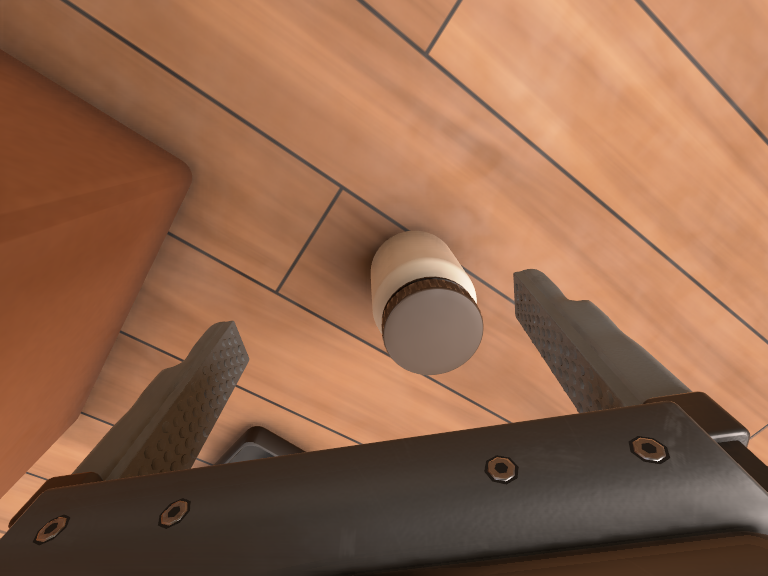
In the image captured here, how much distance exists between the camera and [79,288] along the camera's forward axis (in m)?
0.173

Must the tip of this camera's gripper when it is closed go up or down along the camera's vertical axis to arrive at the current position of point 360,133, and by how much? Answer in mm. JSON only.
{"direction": "up", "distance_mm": 107}

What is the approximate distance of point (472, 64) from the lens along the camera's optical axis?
0.221 m

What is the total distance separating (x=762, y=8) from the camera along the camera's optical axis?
0.217 m

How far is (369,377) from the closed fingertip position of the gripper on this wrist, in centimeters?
16.6

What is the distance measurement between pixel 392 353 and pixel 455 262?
64 millimetres

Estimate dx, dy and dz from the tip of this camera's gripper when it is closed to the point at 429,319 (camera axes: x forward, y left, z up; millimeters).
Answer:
(33, -26, -3)

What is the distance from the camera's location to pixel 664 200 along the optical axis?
0.852ft

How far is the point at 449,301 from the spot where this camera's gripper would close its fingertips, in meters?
0.046

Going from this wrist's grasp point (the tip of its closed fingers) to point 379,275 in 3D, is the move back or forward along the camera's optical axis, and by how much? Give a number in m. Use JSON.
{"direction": "forward", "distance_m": 0.066}

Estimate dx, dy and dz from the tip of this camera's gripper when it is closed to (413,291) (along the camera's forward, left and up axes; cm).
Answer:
(2.8, -1.8, 1.0)

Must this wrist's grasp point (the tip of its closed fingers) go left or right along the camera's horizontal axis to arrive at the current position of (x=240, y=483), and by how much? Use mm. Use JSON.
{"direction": "left", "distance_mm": 20}

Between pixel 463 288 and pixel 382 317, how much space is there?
0.044m

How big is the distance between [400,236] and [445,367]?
9.3cm

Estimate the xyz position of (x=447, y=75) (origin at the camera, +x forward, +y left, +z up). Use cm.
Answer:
(22.3, -3.7, 12.5)

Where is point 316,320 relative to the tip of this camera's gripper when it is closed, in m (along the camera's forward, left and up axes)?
(0.131, 0.047, -0.012)

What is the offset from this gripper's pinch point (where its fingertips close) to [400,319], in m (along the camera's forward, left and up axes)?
(0.032, -0.012, -0.003)

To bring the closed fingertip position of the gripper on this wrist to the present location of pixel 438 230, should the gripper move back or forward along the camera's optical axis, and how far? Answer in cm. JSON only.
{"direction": "forward", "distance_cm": 10.8}

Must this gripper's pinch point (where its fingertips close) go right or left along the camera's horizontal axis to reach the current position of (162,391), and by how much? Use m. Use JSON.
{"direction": "left", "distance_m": 0.062}

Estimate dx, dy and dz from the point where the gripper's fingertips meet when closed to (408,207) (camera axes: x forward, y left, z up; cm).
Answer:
(10.1, -2.0, 6.6)
